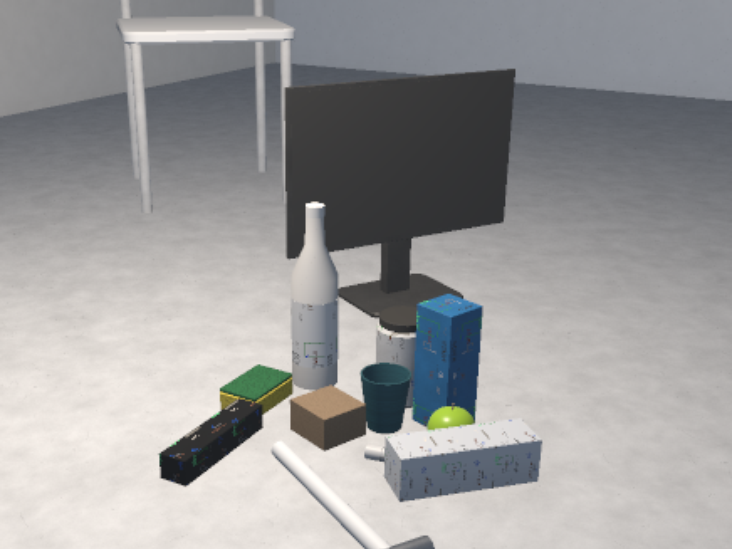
Operator: depth from camera for the box at pixel x=328, y=417
A. 1.36 meters B. 0.75 meters
Robot: A.
Operator: Can you tell how far the hammer at pixel x=355, y=524 is from the camera?
A. 5.11 meters B. 2.43 meters C. 10.73 meters D. 1.16 meters
Robot: D.
Operator: Which one is closer to the lens, pixel x=229, y=185 or the sponge at pixel x=259, y=386, in this image?
A. pixel x=229, y=185 B. the sponge at pixel x=259, y=386
Robot: B.
Operator: Say the depth of the bottle at pixel x=314, y=308.
A. 2.77 meters B. 1.50 meters
Robot: B.
Operator: Distance from camera to pixel x=281, y=381: does it exceed 1 meter?
A. Yes B. No
Robot: A.
Operator: Tell me how far into the scene pixel x=314, y=450 sits, measured from the camera.
A. 2.92 meters B. 1.37 meters
Robot: B.
Operator: I'd like the distance from the camera to pixel x=393, y=291.
A. 5.64 meters B. 1.96 meters C. 3.32 meters
Robot: B.
Operator: How far does pixel x=418, y=413 lie from the point of view of this shot?
A. 1.45 meters B. 2.92 meters
Robot: A.
